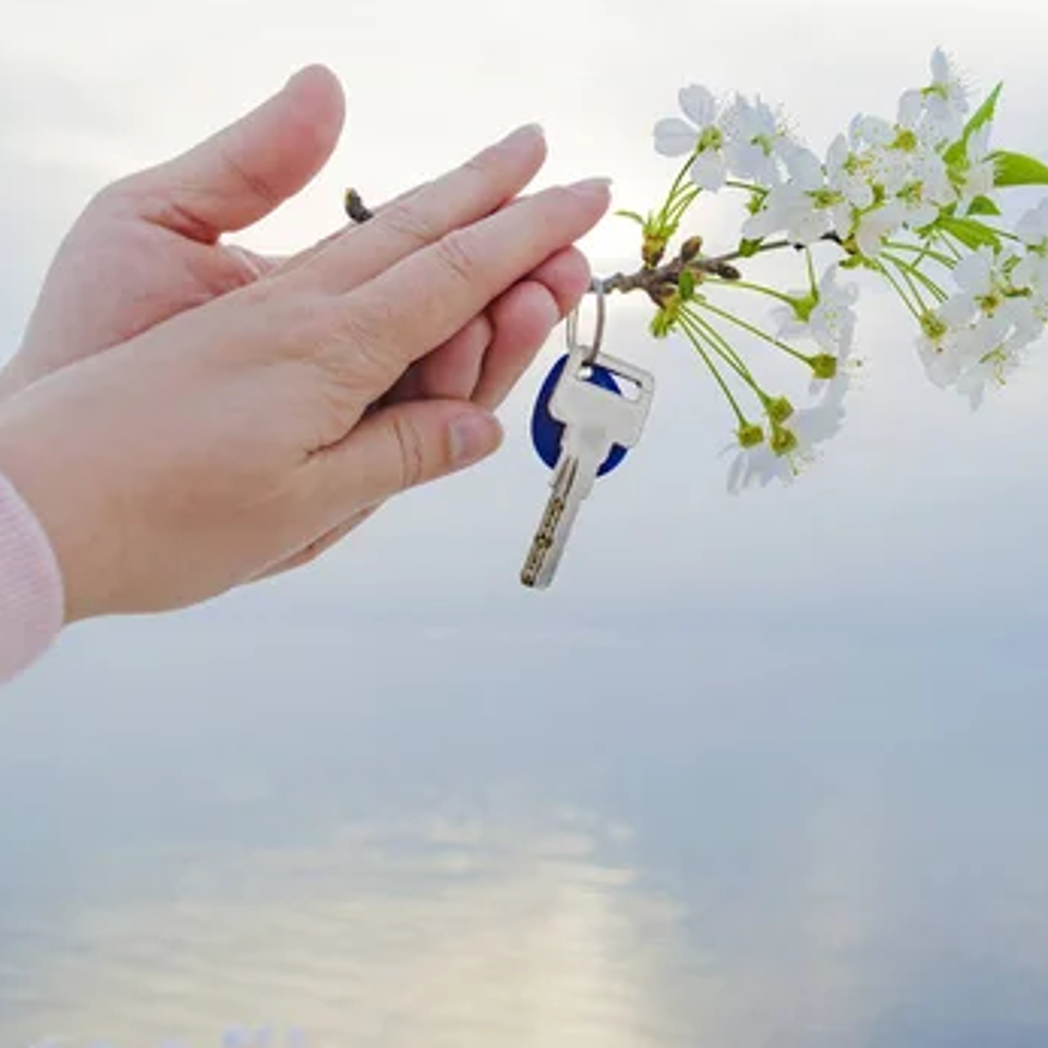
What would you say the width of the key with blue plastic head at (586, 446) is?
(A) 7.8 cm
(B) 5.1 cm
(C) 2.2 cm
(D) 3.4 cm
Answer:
C
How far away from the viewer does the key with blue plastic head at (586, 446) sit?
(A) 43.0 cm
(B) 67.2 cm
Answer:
B
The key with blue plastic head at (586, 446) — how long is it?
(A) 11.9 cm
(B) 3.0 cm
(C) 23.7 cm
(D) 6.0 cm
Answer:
D
